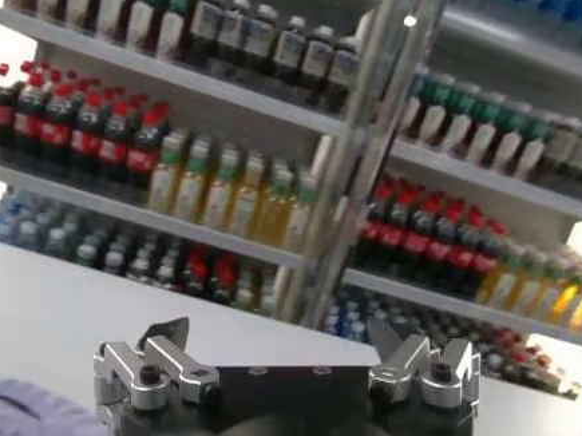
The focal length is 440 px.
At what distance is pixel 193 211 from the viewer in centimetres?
111.5

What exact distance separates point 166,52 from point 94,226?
55.4cm

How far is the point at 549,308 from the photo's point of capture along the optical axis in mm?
1330

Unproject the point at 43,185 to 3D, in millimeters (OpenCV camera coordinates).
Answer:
(-605, -80, 1027)

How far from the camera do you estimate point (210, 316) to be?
0.575 metres

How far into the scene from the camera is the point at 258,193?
1.159 m

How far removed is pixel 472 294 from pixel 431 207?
0.968ft

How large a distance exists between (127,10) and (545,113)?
1.104 metres

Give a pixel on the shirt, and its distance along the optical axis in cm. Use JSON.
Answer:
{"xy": [15, 423], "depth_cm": 28.8}

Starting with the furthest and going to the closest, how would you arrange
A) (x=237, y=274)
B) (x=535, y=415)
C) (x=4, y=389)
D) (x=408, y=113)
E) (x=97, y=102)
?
(x=237, y=274)
(x=408, y=113)
(x=97, y=102)
(x=535, y=415)
(x=4, y=389)

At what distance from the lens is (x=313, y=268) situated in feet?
3.624

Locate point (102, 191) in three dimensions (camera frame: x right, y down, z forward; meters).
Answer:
(-0.477, -0.066, 1.076)

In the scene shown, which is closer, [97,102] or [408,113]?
[97,102]

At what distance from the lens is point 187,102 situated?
4.529 ft

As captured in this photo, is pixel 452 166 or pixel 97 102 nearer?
pixel 97 102

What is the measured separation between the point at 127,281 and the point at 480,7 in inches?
43.51

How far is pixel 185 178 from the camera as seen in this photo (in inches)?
43.01

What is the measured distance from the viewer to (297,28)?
1.072 metres
